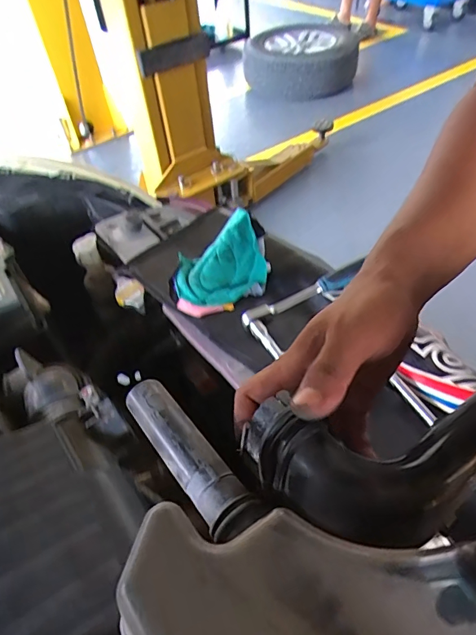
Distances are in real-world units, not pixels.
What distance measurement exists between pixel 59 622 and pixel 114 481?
0.344ft

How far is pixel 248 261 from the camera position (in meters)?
0.585

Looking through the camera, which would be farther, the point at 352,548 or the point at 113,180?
the point at 113,180

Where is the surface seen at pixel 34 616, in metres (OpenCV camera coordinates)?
(-0.130, 0.192, 0.277)

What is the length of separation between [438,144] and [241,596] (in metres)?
0.359

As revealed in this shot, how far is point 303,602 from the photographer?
17.3 cm

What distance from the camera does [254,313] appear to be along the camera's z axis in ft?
1.756

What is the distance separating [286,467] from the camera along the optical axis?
236 mm

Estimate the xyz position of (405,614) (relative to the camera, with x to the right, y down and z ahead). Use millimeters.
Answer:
(64, 114, 166)

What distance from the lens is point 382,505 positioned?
0.217m

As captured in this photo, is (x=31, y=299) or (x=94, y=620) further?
(x=31, y=299)

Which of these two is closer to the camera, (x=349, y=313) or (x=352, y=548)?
(x=352, y=548)

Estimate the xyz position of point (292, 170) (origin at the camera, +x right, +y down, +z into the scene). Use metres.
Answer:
(0.275, -0.734, 2.159)

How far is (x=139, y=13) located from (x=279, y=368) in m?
1.521

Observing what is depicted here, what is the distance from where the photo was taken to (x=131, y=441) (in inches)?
16.33

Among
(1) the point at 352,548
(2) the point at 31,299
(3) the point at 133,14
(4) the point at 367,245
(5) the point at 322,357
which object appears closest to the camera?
(1) the point at 352,548

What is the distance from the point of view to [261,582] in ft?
0.578

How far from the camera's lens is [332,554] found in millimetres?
187

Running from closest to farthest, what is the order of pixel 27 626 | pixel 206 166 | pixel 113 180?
1. pixel 27 626
2. pixel 113 180
3. pixel 206 166

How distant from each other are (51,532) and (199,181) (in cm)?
168.5

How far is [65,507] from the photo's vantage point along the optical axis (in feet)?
1.086

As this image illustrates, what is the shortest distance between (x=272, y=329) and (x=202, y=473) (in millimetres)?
300

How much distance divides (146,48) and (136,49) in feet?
0.129
